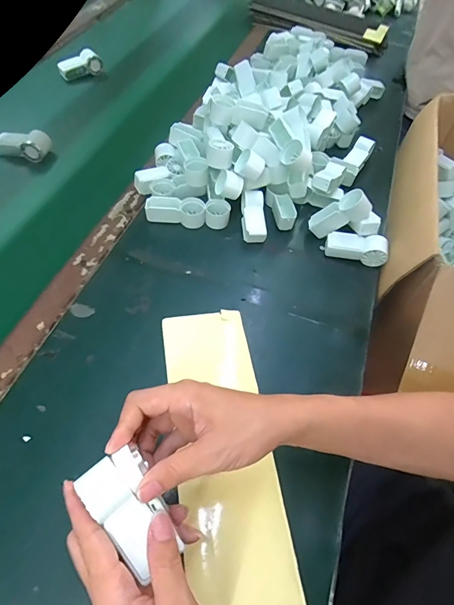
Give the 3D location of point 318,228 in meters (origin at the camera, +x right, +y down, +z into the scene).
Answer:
(0.143, -0.116, 0.573)

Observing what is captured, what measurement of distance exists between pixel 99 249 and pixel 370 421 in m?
0.43

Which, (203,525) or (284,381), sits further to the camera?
(284,381)

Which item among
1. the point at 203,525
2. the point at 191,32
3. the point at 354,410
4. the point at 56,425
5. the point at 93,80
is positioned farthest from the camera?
the point at 191,32

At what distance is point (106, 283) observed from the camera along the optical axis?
52.2cm

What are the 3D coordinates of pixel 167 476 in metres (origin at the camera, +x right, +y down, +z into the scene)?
(-0.046, 0.132, 0.277)

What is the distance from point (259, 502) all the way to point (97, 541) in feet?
0.59

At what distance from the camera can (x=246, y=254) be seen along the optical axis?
0.57m

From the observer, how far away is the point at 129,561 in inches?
10.47

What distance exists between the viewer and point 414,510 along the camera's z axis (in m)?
0.47

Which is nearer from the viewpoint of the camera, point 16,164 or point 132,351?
point 132,351

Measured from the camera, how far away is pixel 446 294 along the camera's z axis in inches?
17.02

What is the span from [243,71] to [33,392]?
71.5 cm

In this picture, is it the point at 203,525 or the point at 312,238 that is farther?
the point at 312,238

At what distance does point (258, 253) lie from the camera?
0.57 metres

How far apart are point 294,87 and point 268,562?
0.77 metres

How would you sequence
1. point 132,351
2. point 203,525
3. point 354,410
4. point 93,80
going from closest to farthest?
point 354,410 → point 203,525 → point 132,351 → point 93,80

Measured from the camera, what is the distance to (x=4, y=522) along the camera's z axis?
0.36m

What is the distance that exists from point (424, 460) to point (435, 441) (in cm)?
2.6

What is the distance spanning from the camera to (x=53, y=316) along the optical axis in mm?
483

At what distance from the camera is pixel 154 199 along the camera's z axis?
0.57 metres

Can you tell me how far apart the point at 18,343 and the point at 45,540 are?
8.82 inches

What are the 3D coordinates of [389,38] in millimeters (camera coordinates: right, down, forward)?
(517, -839, 1157)
